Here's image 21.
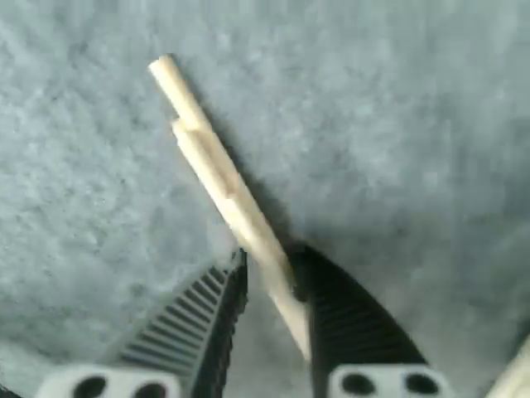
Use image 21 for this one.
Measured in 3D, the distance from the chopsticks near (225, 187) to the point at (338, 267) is 4.3 cm.
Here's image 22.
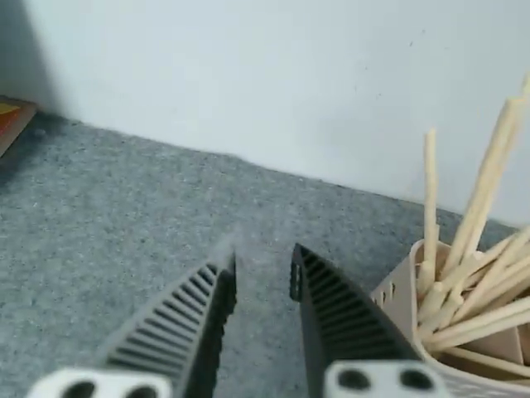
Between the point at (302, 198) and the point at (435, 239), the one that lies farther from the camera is the point at (302, 198).
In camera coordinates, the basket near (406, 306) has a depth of 21.4 cm.
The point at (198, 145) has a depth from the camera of 44.6 cm.
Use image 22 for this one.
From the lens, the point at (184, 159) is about 44.1 cm away.
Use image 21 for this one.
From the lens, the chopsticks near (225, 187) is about 10.9 cm away.
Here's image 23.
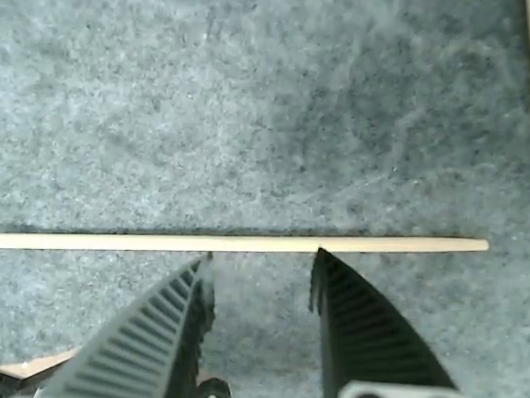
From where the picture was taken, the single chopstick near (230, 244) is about 17.1 cm away.
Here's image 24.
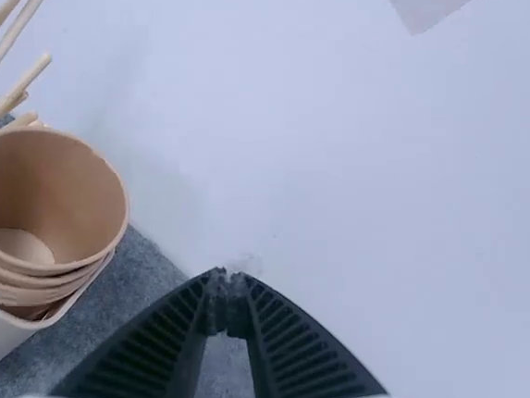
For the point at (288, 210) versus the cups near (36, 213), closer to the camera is the cups near (36, 213).
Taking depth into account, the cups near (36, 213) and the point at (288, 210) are 22.7 cm apart.
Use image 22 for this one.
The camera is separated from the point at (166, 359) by 8.2 cm.
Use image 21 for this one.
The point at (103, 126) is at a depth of 11.4 cm.
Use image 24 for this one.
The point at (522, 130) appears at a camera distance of 32.6 cm.
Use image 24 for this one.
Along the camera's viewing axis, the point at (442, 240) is 38.8 cm out.
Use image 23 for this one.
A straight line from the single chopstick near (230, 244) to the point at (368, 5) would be 9.6 cm long.
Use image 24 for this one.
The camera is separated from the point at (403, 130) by 34.6 cm.
